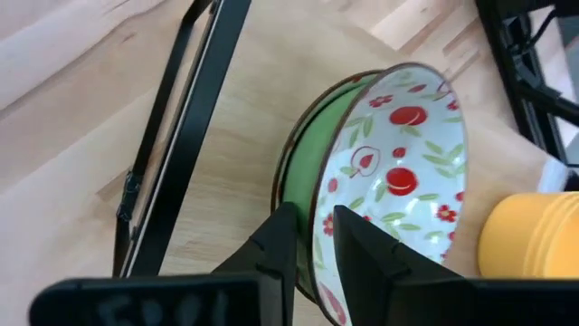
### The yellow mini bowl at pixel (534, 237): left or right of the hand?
Should be right.

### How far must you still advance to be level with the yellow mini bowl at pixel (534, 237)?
Roughly 10.0 cm ahead of the tips.

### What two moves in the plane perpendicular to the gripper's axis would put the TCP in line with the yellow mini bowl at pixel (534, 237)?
The gripper should go 18.1 cm right and 7.6 cm down.

